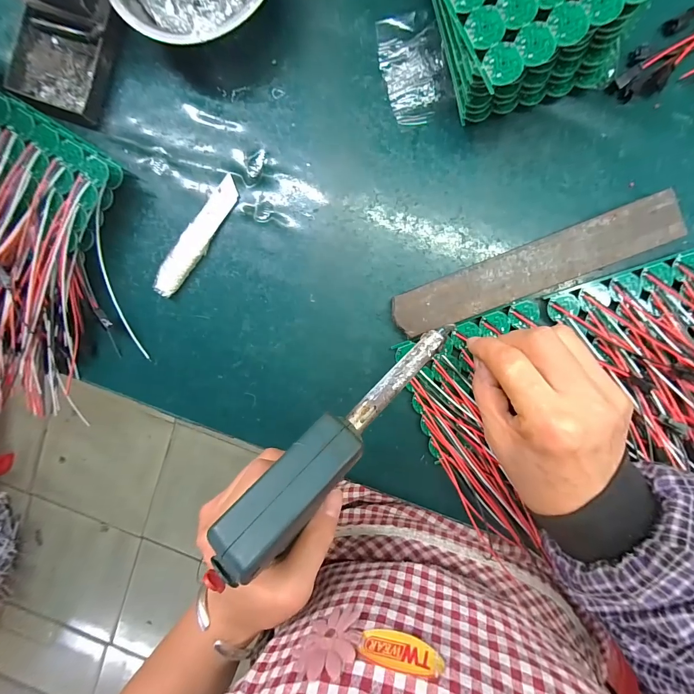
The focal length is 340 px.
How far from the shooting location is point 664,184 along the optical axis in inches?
9.73

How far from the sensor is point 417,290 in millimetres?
251

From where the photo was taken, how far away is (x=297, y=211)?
268mm

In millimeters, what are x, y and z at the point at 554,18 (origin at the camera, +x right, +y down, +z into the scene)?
(112, -176, 185)

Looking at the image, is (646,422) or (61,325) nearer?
(646,422)

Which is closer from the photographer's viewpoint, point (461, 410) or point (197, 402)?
point (461, 410)

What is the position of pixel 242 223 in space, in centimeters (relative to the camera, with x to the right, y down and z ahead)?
(-8.2, -9.8, 27.2)

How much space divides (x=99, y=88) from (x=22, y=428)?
1251 millimetres

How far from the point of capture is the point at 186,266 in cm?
27.3

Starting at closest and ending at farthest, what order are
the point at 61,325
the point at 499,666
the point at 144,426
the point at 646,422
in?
the point at 499,666 < the point at 646,422 < the point at 61,325 < the point at 144,426

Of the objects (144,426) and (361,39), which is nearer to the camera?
(361,39)

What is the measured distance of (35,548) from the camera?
119.4 cm

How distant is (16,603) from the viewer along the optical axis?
1.24 m

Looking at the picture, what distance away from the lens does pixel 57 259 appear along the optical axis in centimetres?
25.8

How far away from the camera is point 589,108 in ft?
0.81

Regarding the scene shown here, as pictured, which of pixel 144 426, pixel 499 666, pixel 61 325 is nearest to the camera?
pixel 499 666

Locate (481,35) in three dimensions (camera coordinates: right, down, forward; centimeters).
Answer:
(7.4, -17.2, 19.0)

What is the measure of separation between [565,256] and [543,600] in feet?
0.91

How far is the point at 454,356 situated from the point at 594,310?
10.4 centimetres

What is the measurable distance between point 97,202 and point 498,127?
30.2 centimetres

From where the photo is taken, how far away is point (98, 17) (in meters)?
0.26

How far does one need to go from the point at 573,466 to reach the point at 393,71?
28.5 cm

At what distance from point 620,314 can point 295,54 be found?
306mm
